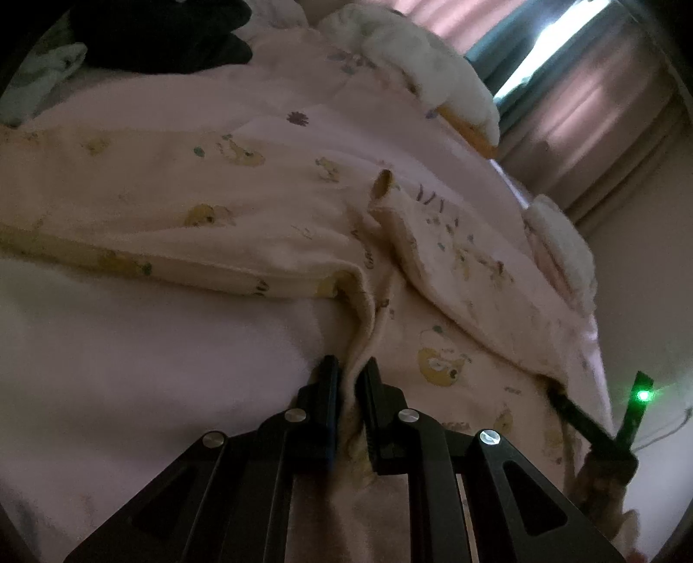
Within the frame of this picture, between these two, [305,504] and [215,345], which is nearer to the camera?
[305,504]

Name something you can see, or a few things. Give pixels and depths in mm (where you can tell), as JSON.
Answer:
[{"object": "pale pink small garment", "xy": [216, 208], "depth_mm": 116}, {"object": "bright window", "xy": [552, 42]}, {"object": "pink bed sheet", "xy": [129, 346], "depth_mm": 76}]

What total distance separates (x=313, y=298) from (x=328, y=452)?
77 millimetres

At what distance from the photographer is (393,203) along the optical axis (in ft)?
0.47

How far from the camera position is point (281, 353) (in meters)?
0.11

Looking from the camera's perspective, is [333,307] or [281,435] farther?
[333,307]

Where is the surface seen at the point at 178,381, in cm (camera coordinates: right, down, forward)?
(-6.5, 3.5, 8.2)

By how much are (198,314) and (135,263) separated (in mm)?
37

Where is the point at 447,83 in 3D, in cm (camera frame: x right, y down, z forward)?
(19.3, -39.9, 36.3)

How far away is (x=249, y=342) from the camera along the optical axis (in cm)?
10.6

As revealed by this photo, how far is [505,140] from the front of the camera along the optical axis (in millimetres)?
907

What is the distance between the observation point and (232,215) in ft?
0.39

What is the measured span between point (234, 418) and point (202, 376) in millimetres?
21

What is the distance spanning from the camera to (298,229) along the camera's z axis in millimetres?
131

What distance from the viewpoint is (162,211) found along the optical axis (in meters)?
0.10

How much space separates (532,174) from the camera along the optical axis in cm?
96.2

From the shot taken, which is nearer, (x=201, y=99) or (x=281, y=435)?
(x=281, y=435)

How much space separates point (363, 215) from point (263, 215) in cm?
6.5
